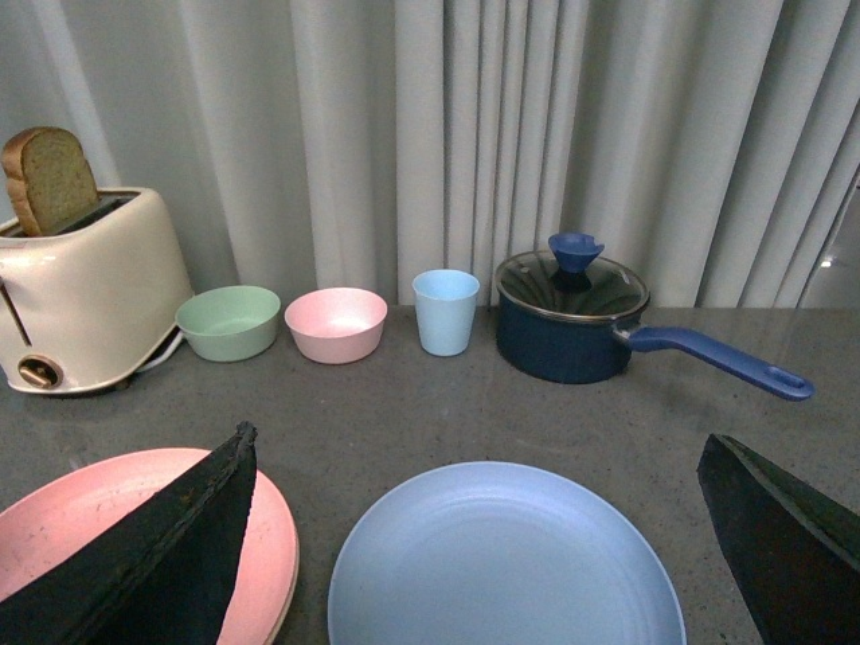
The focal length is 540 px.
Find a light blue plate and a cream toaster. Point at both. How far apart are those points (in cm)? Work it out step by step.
Light blue plate: pixel (481, 551), depth ≈ 38.9 cm
Cream toaster: pixel (94, 292), depth ≈ 50.0 cm
Difference in the image plane ≈ 40.5 cm
Depth difference = 50.0 - 38.9 = 11.1 cm
Distance = sqrt(difference in the image plane^2 + depth difference^2) = sqrt(40.5^2 + 11.1^2) = 42.0 cm
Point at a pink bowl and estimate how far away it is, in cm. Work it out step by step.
Location: (336, 323)
Opposite edges: (288, 325), (382, 325)
Size in the image = 382 - 288 = 94 px
True size ≈ 11.1 cm
Distance from the camera = focal length * true size / size in the image = 540 * 11.1 / 94 = 63.8 cm
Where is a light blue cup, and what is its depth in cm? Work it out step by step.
Location: (444, 336)
Opposite edges: (446, 269), (446, 355)
Size in the image = 355 - 269 = 86 px
True size ≈ 10.3 cm
Distance from the camera = focal length * true size / size in the image = 540 * 10.3 / 86 = 64.7 cm
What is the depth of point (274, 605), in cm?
33.5
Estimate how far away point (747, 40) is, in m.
0.55
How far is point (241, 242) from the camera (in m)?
0.67
